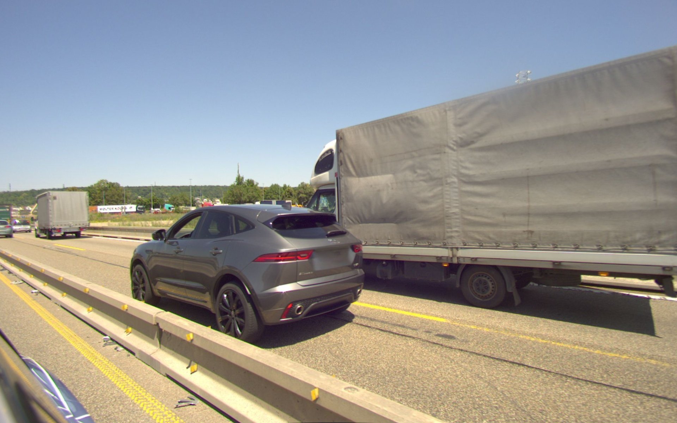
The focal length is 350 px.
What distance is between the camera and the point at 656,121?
398 cm

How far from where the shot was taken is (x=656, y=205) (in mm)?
3975

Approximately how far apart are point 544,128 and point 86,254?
1665 cm

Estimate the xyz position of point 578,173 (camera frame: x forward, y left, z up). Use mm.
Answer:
(4480, -3120, 455)

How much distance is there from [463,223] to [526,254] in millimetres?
945

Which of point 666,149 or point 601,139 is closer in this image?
point 666,149

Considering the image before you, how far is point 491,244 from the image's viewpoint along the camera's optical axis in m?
5.15

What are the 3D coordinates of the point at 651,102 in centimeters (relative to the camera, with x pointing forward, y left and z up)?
(401, -362, 119)

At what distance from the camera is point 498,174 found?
507 cm

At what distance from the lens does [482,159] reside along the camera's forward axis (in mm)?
5186

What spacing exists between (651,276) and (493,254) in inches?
73.6

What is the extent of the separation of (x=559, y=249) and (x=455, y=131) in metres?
2.16

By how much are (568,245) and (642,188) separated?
1001 millimetres

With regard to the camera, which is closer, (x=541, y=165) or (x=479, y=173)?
(x=541, y=165)

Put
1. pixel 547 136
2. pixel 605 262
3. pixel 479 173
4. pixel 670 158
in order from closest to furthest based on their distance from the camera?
pixel 670 158 < pixel 605 262 < pixel 547 136 < pixel 479 173

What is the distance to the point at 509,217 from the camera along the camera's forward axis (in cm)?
499

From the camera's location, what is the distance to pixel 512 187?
4976 mm

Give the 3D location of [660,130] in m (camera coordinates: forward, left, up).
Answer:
(3.97, -3.69, 0.88)

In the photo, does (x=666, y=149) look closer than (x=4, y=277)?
Yes

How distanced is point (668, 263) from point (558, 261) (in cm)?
105

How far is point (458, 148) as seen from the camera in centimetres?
541

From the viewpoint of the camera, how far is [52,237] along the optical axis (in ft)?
80.8

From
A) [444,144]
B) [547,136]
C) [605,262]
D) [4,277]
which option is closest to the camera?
[605,262]
